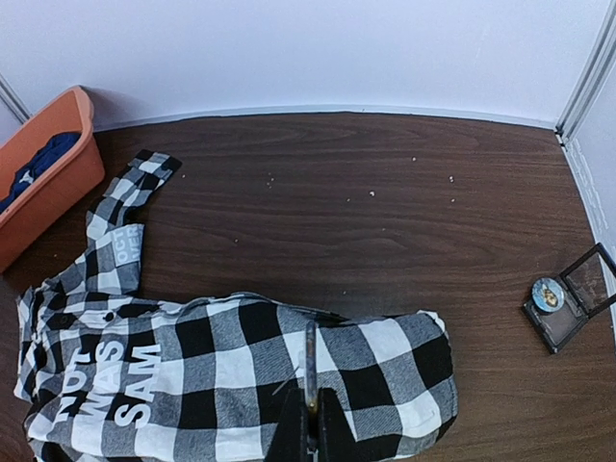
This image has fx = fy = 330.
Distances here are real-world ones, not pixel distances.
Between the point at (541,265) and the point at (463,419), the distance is 21 centimeters.
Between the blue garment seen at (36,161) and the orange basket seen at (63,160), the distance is 26 centimeters.
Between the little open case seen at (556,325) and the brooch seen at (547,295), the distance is 4 centimeters.
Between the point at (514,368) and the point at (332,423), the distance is 32 centimeters.
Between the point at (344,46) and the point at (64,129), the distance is 60 centimeters.
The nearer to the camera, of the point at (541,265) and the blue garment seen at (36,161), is the point at (541,265).
